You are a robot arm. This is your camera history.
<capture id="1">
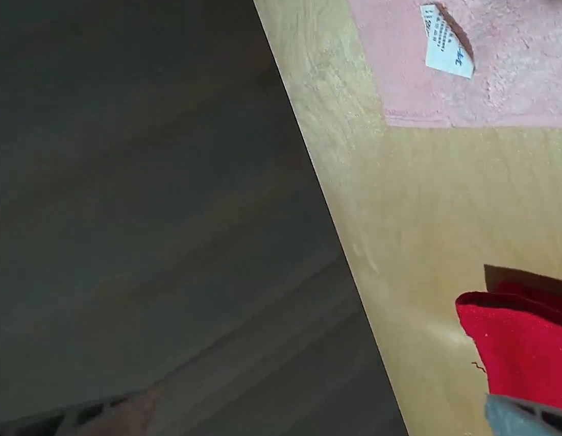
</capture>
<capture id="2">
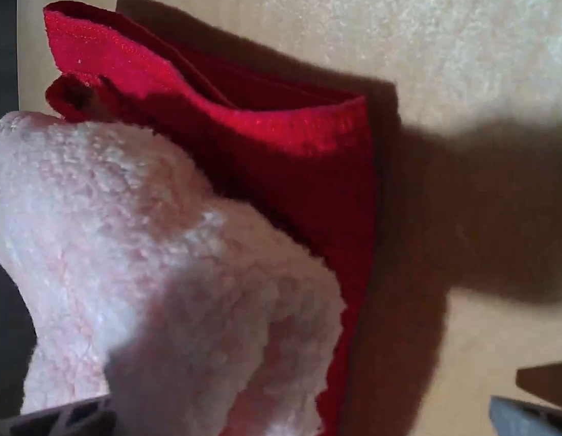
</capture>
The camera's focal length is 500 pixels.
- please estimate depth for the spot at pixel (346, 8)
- 12.9 cm
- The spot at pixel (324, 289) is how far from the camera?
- 11.2 cm
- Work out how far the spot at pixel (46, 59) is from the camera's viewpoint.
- 33.1 cm
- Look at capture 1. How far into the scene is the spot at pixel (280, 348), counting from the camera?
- 115.7 cm
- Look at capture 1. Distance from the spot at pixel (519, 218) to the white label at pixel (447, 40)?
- 10.8 cm
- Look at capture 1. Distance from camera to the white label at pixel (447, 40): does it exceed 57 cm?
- no
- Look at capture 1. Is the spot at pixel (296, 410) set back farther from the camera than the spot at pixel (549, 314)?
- yes
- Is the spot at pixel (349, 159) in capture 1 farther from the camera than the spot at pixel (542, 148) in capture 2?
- yes
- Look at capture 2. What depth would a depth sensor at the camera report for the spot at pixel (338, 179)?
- 13.0 cm
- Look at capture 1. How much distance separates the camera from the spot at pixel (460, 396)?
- 44.4 cm
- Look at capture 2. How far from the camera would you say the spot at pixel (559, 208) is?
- 9.9 cm
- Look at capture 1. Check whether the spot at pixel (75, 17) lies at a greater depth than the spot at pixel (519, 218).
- yes
